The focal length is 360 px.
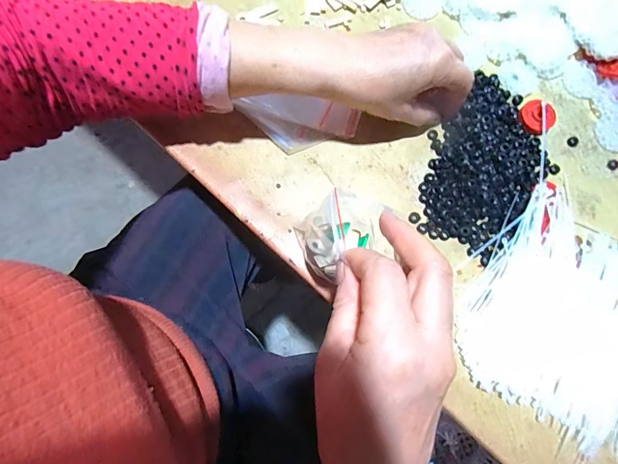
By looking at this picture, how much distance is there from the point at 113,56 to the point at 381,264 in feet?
0.760

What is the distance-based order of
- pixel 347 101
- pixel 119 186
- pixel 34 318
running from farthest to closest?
pixel 119 186 → pixel 347 101 → pixel 34 318

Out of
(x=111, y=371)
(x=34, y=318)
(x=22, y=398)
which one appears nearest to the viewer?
(x=22, y=398)

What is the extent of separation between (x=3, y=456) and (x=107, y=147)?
3.572 feet

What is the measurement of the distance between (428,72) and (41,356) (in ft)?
1.058

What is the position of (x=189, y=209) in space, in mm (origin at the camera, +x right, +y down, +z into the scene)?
(-138, -26, 415)

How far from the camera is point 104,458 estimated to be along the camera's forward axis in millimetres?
212

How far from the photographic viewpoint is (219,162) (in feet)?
1.102

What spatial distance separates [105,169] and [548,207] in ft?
3.778

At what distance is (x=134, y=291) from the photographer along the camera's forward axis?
0.407 m

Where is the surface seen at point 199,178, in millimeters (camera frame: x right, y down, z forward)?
(-101, -49, 332)

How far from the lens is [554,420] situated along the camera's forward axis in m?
0.289

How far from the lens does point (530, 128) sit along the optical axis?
1.142 ft

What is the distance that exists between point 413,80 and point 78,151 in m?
1.107

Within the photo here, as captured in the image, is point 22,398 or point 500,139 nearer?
point 22,398

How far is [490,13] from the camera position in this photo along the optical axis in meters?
0.373

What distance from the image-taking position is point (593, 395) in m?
0.291

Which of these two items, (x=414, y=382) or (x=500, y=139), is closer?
(x=414, y=382)

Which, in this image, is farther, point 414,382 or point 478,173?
point 478,173

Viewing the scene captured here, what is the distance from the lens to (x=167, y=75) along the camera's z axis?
0.863 feet

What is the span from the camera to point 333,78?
0.273 m

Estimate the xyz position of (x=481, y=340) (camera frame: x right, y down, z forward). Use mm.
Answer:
(143, 90, 298)

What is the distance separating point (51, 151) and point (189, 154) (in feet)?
3.184
